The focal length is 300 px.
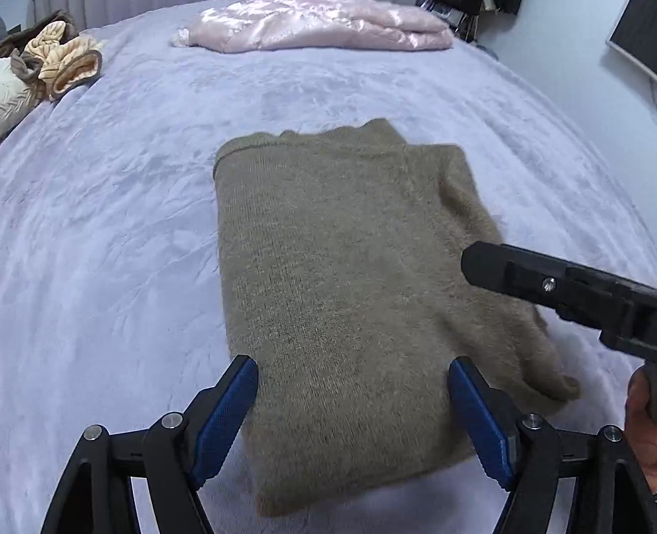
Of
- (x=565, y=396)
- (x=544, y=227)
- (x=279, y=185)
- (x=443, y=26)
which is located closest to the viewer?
(x=565, y=396)

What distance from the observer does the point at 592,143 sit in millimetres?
453

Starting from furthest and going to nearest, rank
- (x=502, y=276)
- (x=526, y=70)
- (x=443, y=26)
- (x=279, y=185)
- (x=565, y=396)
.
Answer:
(x=526, y=70) > (x=443, y=26) > (x=279, y=185) > (x=565, y=396) > (x=502, y=276)

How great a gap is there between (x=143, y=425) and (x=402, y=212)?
8.42 inches

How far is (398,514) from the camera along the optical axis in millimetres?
117

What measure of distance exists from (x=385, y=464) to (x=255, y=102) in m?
0.363

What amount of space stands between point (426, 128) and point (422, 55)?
0.383 m

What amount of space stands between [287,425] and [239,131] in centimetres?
27.5

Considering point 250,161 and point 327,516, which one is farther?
point 250,161

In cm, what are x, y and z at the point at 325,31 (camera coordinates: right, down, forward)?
(-1.6, -45.5, 45.4)

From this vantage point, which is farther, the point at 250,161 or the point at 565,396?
the point at 250,161

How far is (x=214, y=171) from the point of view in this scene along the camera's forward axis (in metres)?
0.225

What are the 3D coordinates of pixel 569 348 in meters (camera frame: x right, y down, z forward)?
(0.190, 0.063, 0.177)

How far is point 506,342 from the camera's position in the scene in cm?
14.8

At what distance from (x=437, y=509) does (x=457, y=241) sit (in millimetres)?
170

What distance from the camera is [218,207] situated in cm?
19.9

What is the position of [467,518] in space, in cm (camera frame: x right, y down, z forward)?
(7.6, 14.3, 11.3)

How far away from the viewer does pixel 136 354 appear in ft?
0.492

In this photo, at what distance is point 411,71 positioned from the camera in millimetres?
425

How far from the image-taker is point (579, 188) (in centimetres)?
31.2

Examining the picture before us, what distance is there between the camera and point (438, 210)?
0.209 metres

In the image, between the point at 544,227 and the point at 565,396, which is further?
the point at 544,227

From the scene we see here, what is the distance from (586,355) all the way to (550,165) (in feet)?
0.966
